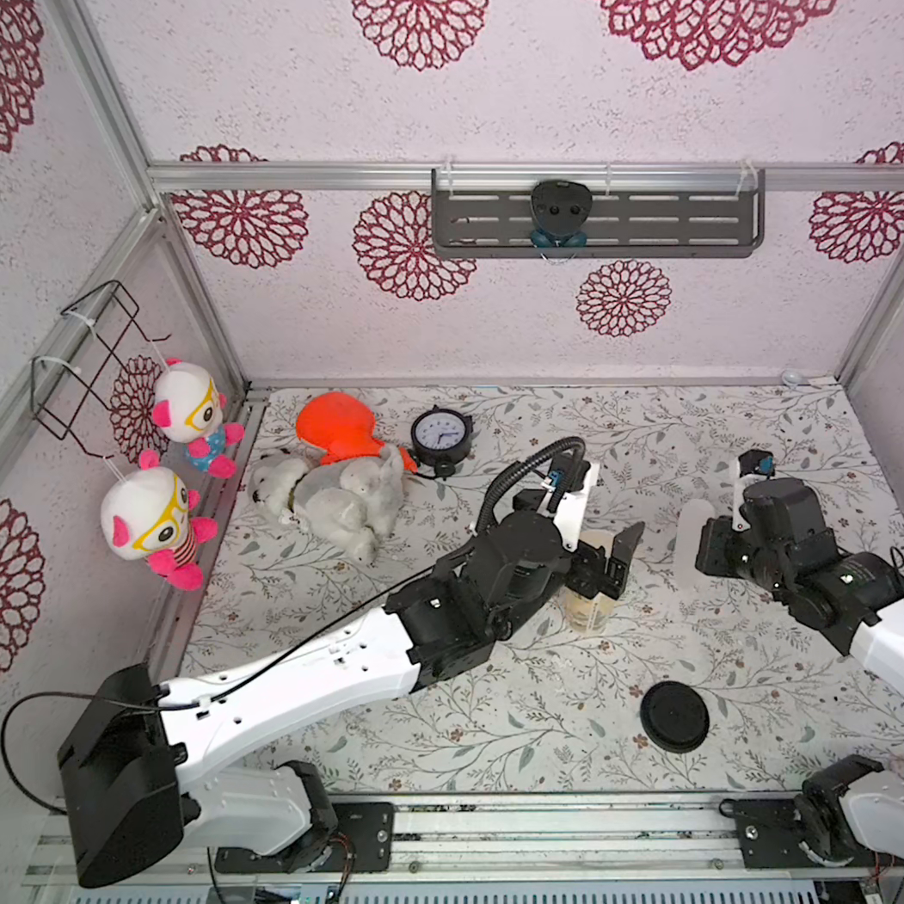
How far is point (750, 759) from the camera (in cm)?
81.7
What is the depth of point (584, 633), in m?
0.909
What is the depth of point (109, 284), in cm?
84.2
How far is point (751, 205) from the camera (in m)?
0.954
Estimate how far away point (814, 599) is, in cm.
56.3
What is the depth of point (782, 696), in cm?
86.7
